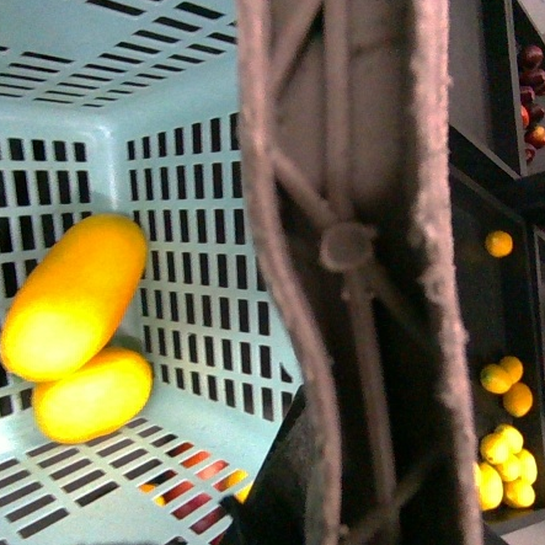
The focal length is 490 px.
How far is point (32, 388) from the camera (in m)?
0.31
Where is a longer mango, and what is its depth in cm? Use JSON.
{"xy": [67, 311], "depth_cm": 25.8}
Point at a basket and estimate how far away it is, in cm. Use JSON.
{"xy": [44, 110], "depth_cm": 29.0}
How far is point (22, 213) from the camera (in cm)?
28.8
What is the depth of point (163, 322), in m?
0.33
